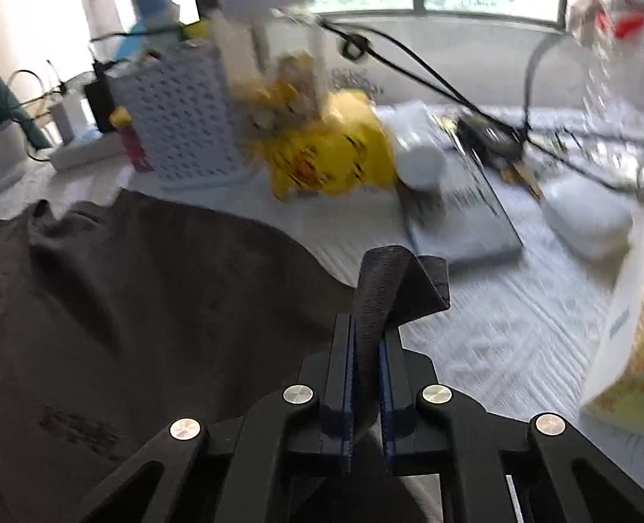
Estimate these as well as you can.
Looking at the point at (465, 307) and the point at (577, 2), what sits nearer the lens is the point at (465, 307).
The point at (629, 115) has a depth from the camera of 18.8 centimeters.
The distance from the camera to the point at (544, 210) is 19.8 centimeters.
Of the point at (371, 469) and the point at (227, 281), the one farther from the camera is the point at (227, 281).
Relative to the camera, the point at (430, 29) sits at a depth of 126.2 centimeters.
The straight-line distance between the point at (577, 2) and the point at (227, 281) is 194.7 centimeters.
